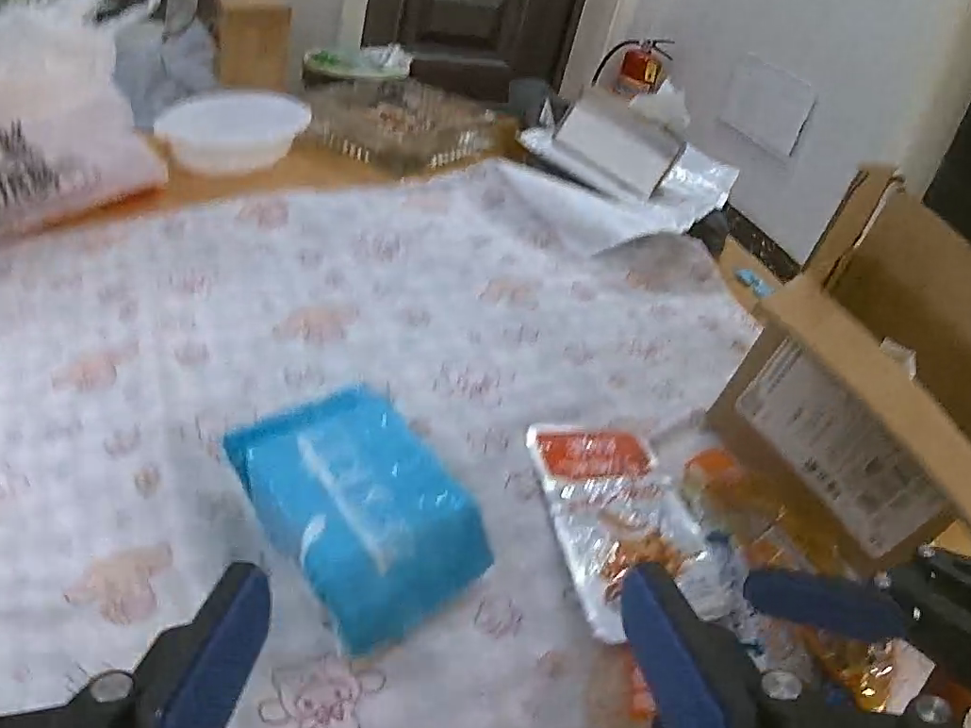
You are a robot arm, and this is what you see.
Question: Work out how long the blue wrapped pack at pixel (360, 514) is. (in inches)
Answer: 4.0 in

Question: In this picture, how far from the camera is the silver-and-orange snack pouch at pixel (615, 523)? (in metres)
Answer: 0.260 m

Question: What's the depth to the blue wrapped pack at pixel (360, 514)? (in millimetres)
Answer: 203 mm

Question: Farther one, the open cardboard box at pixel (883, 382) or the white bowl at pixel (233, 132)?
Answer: the white bowl

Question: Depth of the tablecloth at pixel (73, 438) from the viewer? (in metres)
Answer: 0.240 m

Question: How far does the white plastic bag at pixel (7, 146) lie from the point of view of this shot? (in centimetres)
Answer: 25.8 cm

